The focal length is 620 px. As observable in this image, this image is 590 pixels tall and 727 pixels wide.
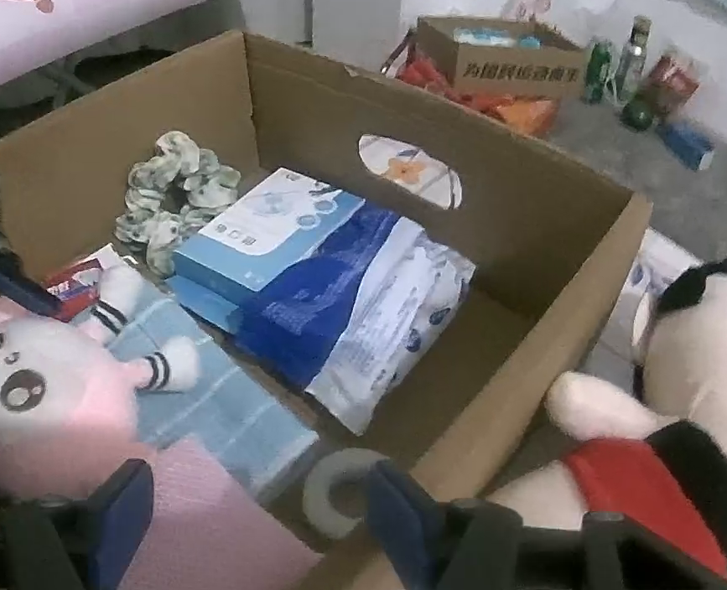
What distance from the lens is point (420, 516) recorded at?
0.347 ft

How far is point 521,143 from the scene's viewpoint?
34.7 centimetres

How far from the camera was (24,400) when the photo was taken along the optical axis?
22.7cm

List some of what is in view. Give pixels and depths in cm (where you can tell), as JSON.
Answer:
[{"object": "folded pink cloth", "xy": [216, 552]}, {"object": "red scarf", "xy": [647, 496]}, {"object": "blue towel", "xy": [225, 418]}, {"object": "floral scrunchie", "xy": [174, 192]}, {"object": "tape roll", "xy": [323, 489], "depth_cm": 28.7}]

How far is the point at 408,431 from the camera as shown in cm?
32.6

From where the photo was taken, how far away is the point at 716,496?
0.172 metres

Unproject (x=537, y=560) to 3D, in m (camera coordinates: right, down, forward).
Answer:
(0.028, 0.040, 0.088)

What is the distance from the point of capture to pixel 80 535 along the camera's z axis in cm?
9.1

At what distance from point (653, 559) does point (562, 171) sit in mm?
288

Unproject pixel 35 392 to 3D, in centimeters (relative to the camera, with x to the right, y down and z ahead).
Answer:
(-13.5, 3.9, 23.0)

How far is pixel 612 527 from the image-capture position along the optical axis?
0.088m

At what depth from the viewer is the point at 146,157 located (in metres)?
0.415
